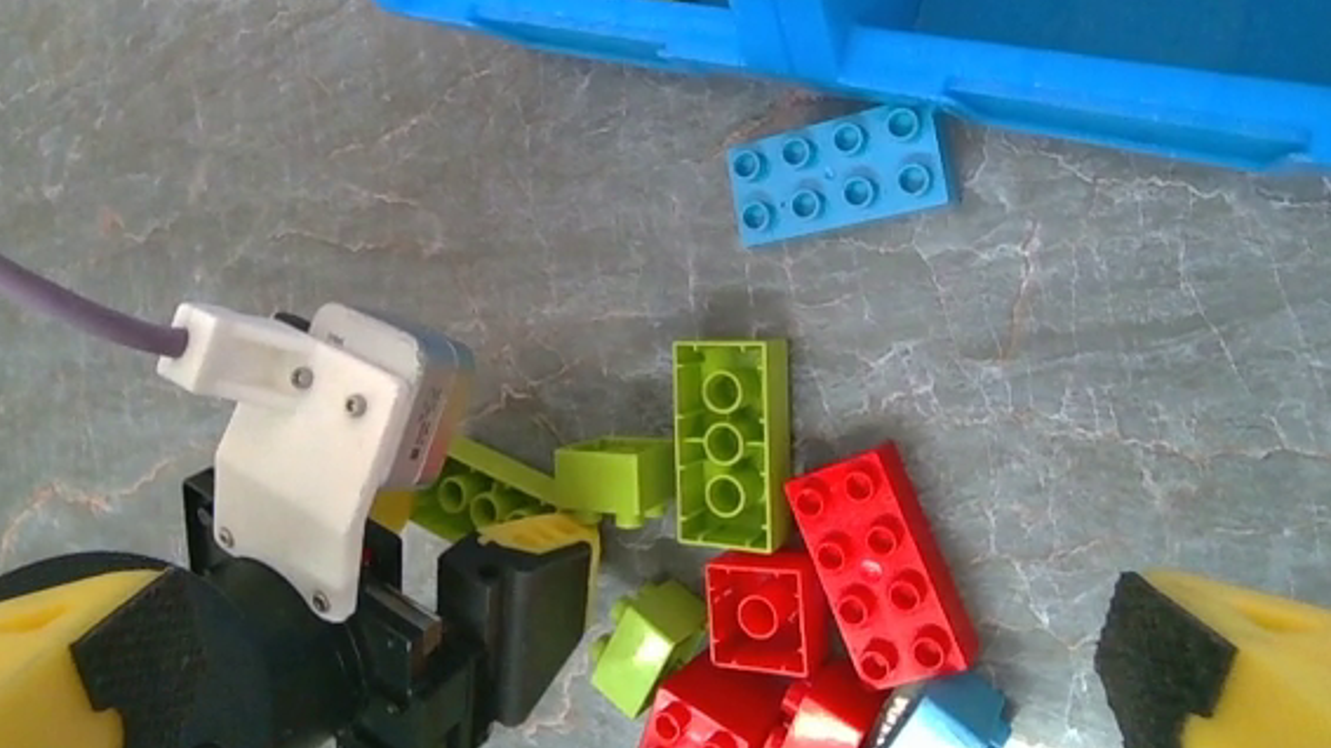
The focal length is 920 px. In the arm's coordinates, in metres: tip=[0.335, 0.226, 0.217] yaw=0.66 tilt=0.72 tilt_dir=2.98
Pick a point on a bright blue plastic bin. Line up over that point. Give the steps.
Bright blue plastic bin: pixel (567, 19)
Spot straight below the gripper: (1000, 415)
Gap right in the image ≈ -0.110 m
Gap up in the image ≈ 0.117 m
Image right, in the arm's axes = (cos(yaw), sin(yaw)) = (cos(0.66), sin(0.66)) = (0.790, 0.613)
Image up, in the arm's axes = (-sin(yaw), cos(yaw)) = (-0.613, 0.790)
Move = gap right · image right + gap up · image up = -0.110 · (0.790, 0.613) + 0.117 · (-0.613, 0.790) = (-0.159, 0.025) m
New position = tip + move = (0.335, 0.226) + (-0.159, 0.025) = (0.176, 0.251) m
Length of the move = √((-0.159)² + 0.025²) = 0.161 m
Lined up already (within 0.02 m)? 0.161 ≥ 0.02, so no
